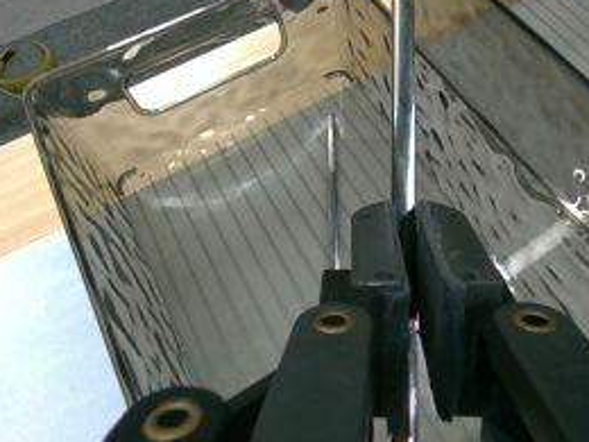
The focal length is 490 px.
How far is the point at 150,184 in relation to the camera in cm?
28.2

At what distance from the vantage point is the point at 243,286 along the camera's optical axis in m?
0.24

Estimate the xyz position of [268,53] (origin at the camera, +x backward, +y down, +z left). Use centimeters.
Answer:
(-26.8, -9.1, 1.3)

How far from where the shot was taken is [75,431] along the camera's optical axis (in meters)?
0.23

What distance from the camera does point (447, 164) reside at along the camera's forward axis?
0.23 metres

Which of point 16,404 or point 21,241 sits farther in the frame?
point 21,241

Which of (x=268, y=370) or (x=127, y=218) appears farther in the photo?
(x=127, y=218)

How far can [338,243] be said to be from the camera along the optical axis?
24.5 centimetres

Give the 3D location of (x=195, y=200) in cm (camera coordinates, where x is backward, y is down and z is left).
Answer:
(-27.1, -1.1, 5.1)

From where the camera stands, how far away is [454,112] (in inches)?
7.75

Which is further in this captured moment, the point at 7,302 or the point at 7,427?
the point at 7,302

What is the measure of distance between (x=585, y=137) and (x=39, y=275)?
0.27 metres

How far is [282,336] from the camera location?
229mm

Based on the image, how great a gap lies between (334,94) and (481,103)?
0.09 metres

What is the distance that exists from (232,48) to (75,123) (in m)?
0.08

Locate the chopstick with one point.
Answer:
(402,73)

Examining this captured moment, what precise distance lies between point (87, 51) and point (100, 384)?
129.9 centimetres

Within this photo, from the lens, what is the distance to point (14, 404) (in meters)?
0.24
